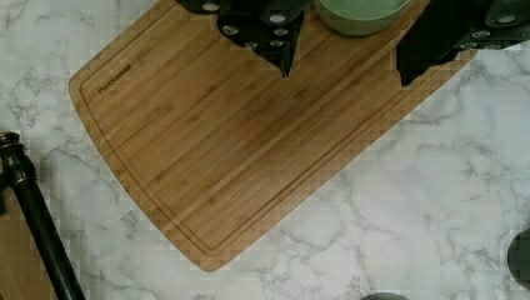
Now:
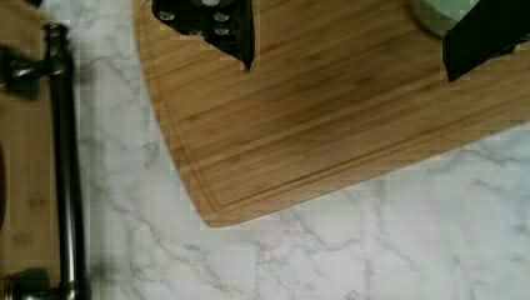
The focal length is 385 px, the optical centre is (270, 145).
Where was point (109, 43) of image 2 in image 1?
[57, 132]
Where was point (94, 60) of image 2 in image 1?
[47, 154]
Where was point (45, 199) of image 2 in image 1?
out of view
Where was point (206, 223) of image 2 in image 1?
[204, 270]
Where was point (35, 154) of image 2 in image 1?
[22, 263]
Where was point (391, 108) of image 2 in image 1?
[330, 109]
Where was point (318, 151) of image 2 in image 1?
[282, 168]
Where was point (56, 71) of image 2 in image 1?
[18, 180]
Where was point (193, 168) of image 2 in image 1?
[175, 223]
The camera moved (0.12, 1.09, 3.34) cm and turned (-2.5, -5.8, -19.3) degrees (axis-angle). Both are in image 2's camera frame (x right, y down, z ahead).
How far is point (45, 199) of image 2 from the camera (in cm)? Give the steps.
Same point in image 1: out of view, so can't triangulate
Estimated depth ≈ 39.8 cm
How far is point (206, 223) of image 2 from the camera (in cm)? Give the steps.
Same point in image 1: (204, 270)
Lens distortion: small
Without the rotation = (204, 270) rotated by (2.5, 5.8, 19.3) degrees = (210, 229)
Parallax in y = 229 − 223 = 6 px, too small to triangulate
Estimated depth ≈ 40.8 cm
